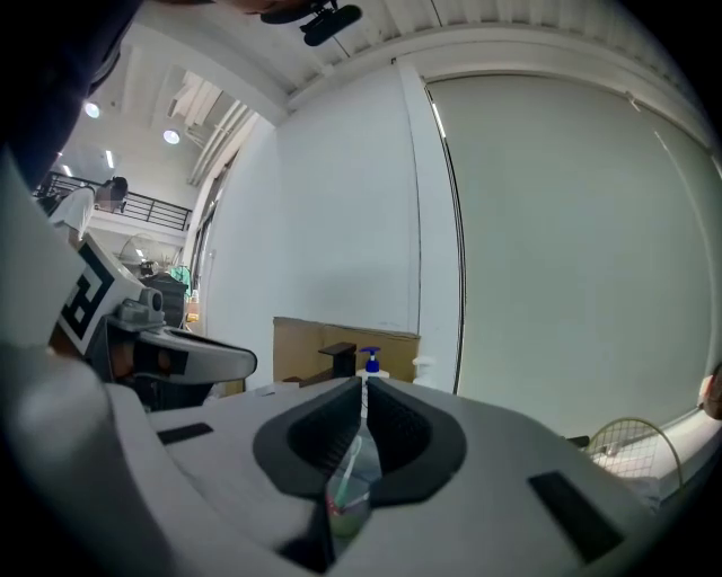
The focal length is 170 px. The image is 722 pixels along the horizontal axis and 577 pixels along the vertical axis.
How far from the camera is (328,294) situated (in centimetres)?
58.0

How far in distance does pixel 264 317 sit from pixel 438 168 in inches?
36.83

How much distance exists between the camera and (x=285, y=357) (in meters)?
0.62

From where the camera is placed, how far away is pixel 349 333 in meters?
0.48

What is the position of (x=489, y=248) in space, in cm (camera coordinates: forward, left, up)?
(52.6, -45.4, 15.4)

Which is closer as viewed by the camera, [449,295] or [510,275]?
[449,295]

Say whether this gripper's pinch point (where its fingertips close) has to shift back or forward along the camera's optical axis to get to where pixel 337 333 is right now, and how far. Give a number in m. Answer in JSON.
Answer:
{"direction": "forward", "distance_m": 0.399}

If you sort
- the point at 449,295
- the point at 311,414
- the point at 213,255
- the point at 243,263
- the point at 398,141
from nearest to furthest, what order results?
the point at 311,414
the point at 449,295
the point at 398,141
the point at 243,263
the point at 213,255

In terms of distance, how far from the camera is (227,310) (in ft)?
3.41

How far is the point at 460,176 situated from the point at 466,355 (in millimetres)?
720

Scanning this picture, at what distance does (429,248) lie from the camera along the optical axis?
419mm

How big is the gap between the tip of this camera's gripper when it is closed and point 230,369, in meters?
0.10

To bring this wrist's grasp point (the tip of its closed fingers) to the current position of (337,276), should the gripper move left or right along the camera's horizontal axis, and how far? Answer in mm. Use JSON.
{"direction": "left", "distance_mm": 80}

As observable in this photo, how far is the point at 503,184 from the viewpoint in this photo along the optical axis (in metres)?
0.50

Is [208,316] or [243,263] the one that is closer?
[243,263]

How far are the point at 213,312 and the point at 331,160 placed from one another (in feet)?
4.97

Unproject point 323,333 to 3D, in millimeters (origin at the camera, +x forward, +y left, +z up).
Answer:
(534, 130, -136)

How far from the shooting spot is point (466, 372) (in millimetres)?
522

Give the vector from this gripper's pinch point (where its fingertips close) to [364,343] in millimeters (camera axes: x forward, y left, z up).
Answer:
(347, -11, -90)

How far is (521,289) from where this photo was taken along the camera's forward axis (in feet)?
1.51

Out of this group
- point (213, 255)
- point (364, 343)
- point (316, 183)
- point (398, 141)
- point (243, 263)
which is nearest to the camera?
point (364, 343)

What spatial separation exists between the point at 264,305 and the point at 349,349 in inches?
24.03

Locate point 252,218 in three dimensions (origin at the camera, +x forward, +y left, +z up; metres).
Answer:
(1.006, 0.772, 0.507)

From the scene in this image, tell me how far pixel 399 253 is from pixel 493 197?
48.0 cm

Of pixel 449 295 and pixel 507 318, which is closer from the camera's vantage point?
pixel 449 295

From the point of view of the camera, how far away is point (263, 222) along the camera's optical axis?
901 millimetres

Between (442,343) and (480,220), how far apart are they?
499mm
